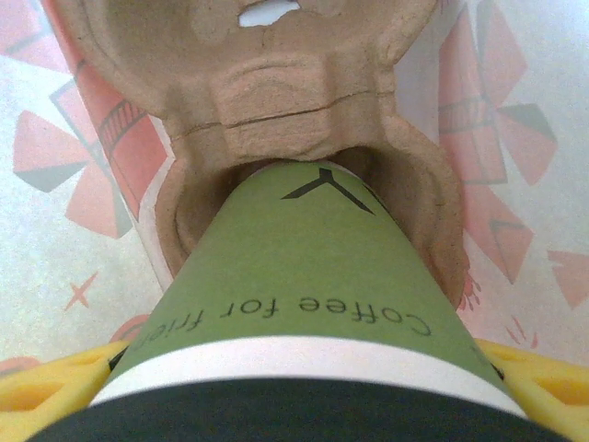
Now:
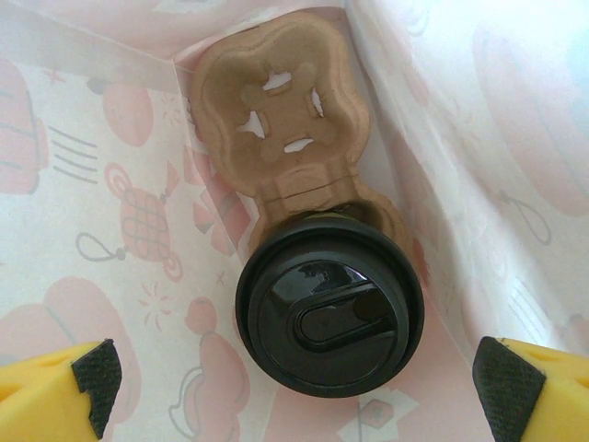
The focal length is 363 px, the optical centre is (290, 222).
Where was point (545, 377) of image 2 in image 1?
on the gripper
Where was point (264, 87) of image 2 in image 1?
out of view
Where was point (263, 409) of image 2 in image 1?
out of view
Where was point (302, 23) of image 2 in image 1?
out of view
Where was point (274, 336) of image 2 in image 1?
out of view
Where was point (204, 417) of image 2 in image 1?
out of view
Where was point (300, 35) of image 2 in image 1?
out of view
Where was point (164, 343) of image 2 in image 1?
out of view
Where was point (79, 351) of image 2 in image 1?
on the gripper
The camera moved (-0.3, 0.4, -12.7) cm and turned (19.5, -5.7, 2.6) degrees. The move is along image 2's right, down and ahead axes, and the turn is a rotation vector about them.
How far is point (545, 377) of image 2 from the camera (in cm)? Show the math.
Match in image 1: it moves with the camera, so can't triangulate
Depth ≈ 6.8 cm
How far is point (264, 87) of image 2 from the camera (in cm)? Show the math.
Match in image 1: out of view, so can't triangulate
Depth ≈ 26.9 cm
